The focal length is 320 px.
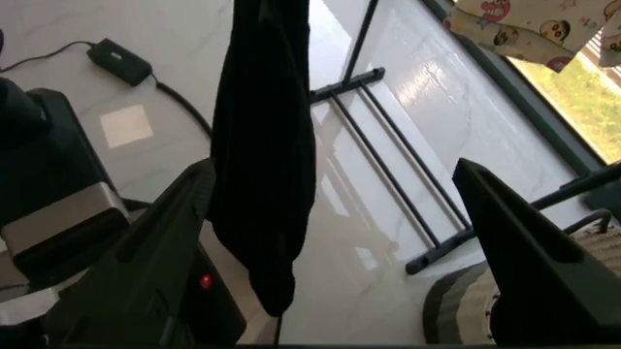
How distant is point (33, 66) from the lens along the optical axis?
111.1cm

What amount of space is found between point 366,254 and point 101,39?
4.184 feet

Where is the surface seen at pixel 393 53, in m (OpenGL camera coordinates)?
(0.363, 0.526, -1.348)

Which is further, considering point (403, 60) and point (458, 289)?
point (403, 60)

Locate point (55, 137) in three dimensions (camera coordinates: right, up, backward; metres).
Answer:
(-0.403, 0.061, -0.491)

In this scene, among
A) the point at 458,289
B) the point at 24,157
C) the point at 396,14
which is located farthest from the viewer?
the point at 396,14

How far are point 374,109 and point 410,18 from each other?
59.6 cm

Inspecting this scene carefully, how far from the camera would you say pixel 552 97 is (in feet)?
4.028

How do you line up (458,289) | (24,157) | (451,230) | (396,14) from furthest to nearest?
1. (396,14)
2. (451,230)
3. (458,289)
4. (24,157)

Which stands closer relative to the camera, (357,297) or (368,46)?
(357,297)

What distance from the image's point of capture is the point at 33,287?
41.7 cm

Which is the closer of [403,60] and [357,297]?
[357,297]

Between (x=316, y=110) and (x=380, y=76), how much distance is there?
1.050ft

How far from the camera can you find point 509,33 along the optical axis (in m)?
0.621

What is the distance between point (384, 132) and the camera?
3.821ft

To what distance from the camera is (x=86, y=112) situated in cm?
105.9

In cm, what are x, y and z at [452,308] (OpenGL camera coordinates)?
(32.7, -30.4, -71.0)

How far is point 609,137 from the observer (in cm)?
113.1

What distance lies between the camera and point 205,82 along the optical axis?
1.178m

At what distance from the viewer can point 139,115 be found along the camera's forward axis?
107.4 cm

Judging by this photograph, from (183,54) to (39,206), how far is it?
3.080 ft

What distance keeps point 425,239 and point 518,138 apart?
2.076ft

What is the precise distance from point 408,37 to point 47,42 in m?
1.466
